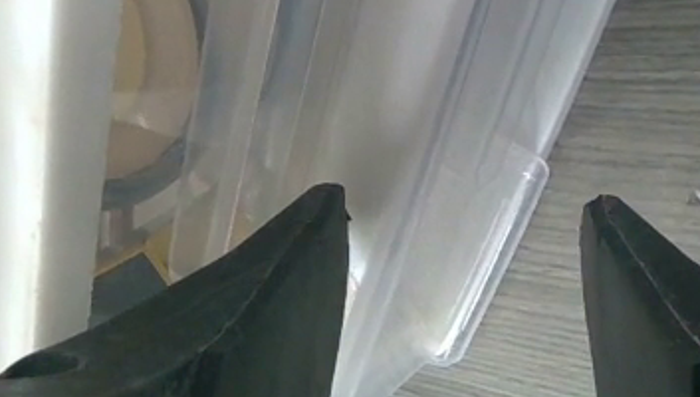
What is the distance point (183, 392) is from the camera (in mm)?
72

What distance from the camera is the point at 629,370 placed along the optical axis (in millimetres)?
100

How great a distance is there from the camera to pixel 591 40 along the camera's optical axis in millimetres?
187

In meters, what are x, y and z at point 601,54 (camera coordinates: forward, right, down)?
(0.189, 0.058, -0.033)

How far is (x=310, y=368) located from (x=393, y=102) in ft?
0.160

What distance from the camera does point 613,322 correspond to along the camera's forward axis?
10.9 cm

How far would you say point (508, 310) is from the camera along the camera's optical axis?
0.234m

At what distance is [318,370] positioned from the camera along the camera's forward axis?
127mm

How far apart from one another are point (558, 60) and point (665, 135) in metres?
0.030

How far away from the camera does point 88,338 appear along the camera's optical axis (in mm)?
90

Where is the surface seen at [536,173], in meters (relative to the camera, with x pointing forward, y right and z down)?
(0.208, 0.046, -0.006)

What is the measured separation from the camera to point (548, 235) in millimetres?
216

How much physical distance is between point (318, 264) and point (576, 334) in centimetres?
11.8

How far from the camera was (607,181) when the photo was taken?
0.655 ft

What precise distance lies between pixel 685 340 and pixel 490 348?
16.5 centimetres

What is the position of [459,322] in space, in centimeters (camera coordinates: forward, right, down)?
(24.2, 3.1, 3.4)
